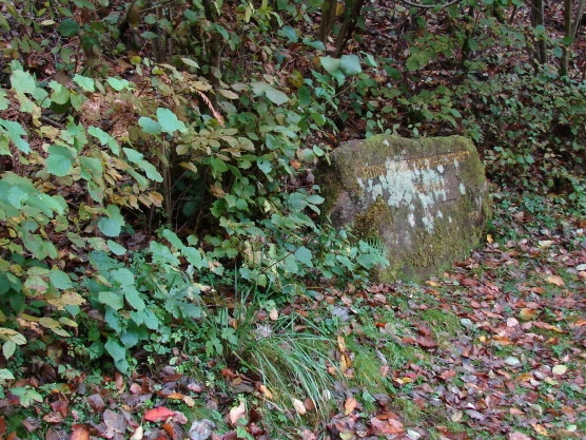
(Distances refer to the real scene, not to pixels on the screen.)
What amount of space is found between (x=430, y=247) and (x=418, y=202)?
0.43 meters

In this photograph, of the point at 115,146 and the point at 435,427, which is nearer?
the point at 115,146

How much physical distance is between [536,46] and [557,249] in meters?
3.39

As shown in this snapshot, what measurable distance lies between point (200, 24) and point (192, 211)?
133cm

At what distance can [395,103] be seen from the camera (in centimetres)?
818

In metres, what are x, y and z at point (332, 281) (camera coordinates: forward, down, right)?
(5.31, 0.47, 0.30)

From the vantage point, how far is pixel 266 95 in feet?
15.0

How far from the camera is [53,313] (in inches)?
147

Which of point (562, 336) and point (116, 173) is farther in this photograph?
point (562, 336)

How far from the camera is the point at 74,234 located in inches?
147

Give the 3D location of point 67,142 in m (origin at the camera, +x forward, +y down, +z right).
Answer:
(3.31, -0.36, -1.06)

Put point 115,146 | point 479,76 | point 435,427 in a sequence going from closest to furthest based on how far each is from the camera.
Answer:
point 115,146
point 435,427
point 479,76

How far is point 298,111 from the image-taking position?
17.5 ft

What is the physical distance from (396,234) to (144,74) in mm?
2495

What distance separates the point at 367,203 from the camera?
5.88m

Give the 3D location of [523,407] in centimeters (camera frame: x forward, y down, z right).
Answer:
(439, 120, 147)

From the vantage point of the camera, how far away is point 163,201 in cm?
497

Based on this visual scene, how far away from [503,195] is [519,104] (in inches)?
53.6

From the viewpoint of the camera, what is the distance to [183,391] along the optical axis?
3861 mm

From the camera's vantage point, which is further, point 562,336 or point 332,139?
point 332,139

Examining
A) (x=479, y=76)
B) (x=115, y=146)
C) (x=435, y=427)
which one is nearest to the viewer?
(x=115, y=146)

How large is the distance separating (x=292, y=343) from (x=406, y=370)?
2.66 ft

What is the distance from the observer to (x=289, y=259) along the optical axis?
4765 mm
